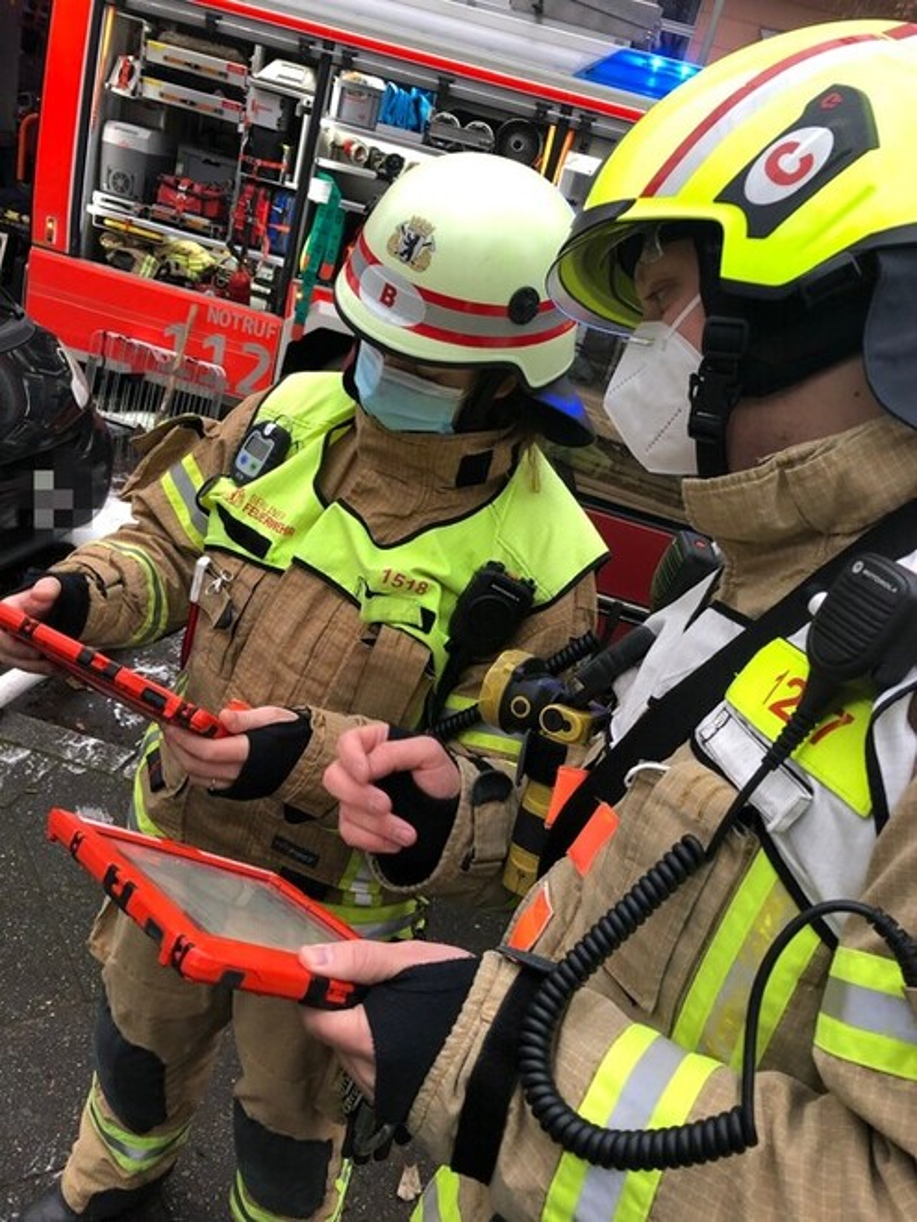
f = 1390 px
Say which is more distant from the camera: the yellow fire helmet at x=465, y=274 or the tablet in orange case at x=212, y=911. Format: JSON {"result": "yellow fire helmet"}
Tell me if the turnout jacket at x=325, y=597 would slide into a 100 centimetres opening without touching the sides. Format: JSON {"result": true}
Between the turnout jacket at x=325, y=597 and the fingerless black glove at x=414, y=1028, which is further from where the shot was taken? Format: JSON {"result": "turnout jacket"}
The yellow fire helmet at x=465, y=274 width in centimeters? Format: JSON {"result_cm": 21.6}
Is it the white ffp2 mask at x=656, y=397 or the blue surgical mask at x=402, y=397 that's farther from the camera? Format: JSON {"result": "blue surgical mask"}
